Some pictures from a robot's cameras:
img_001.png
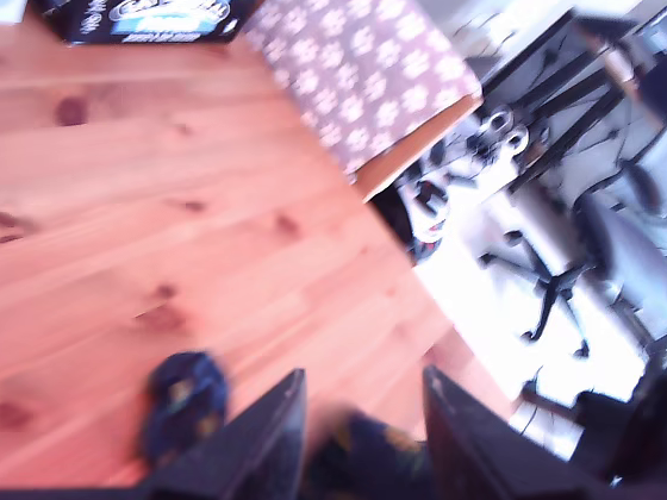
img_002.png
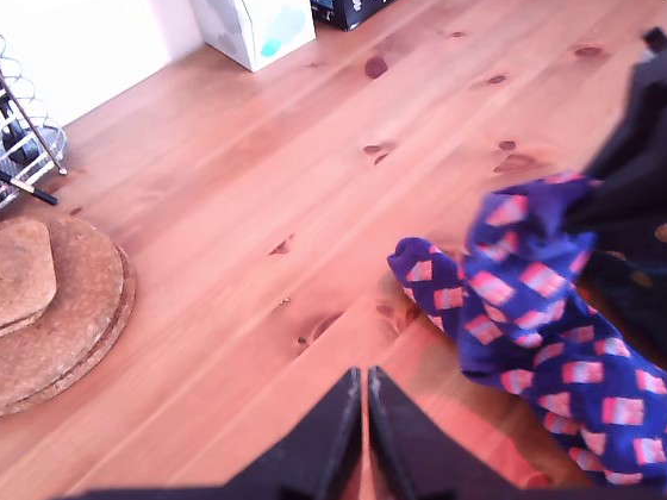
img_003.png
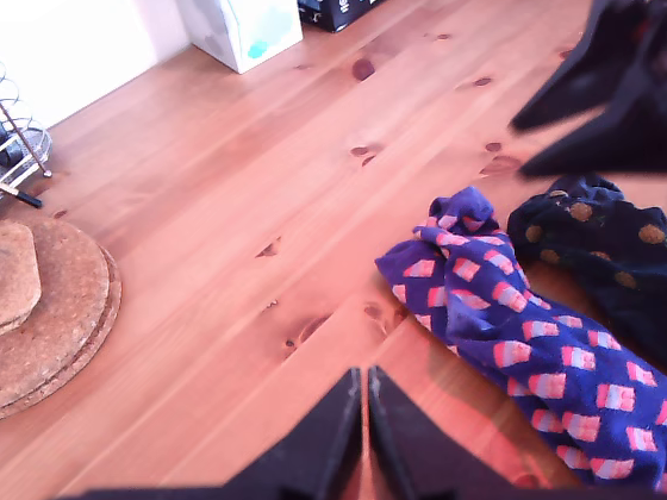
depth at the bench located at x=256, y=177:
0.53 m
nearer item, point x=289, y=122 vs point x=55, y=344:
point x=55, y=344
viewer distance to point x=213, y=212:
0.51 m
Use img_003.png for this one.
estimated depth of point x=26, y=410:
0.40 m
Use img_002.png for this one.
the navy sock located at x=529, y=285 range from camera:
0.29 m
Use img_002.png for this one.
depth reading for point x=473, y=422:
0.35 m
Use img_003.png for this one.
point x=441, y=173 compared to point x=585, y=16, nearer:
point x=441, y=173
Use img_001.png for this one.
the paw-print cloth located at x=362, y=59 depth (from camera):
0.73 m
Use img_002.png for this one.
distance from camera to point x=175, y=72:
0.67 m
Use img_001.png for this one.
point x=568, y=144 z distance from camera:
2.42 m
